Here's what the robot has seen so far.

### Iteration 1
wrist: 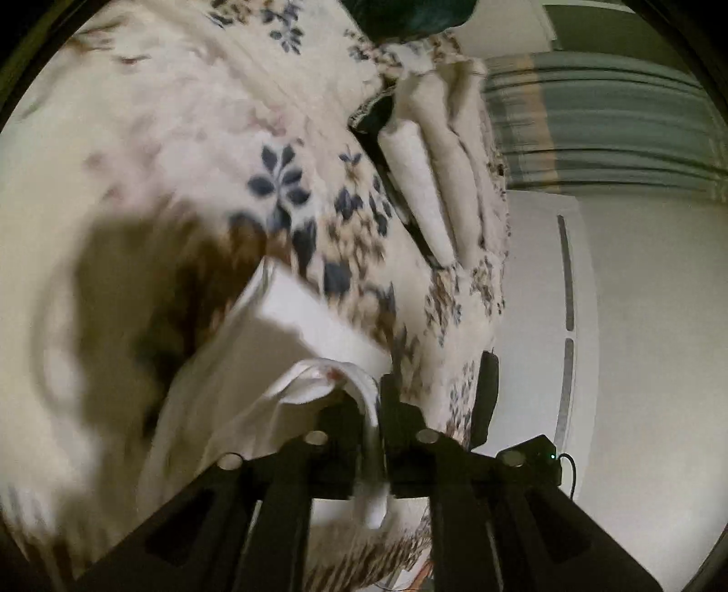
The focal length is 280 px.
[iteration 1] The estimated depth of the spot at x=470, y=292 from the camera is 63.1cm.

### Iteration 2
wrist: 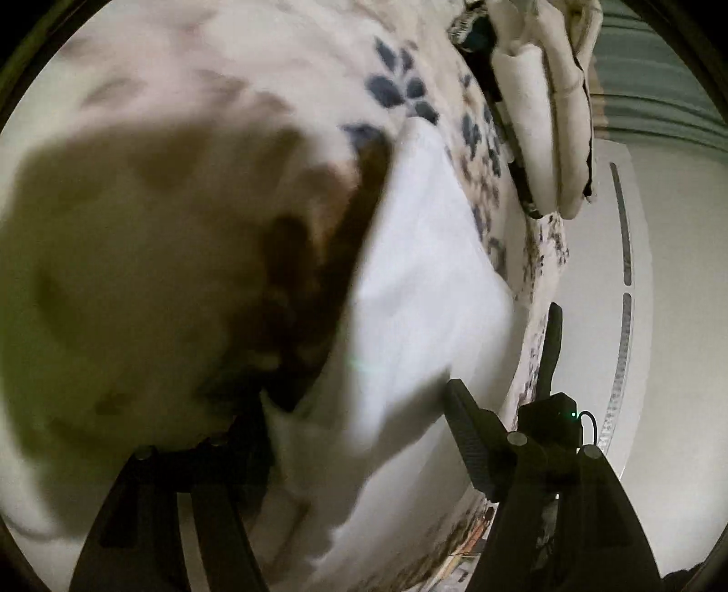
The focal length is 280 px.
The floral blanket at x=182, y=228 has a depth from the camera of 6.9cm.
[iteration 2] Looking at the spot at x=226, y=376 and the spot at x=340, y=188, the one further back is the spot at x=340, y=188.
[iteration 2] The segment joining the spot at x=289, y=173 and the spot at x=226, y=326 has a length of 5.9cm.
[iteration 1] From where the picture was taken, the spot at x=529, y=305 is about 111.9cm away.
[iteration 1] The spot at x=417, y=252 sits 40.4cm from the camera.
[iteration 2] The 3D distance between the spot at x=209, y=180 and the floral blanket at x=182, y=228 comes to 1.8cm.
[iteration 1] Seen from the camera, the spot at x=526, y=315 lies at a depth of 110.2cm.
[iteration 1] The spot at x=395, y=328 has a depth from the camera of 34.7cm.
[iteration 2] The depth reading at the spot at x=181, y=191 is 6.6cm.
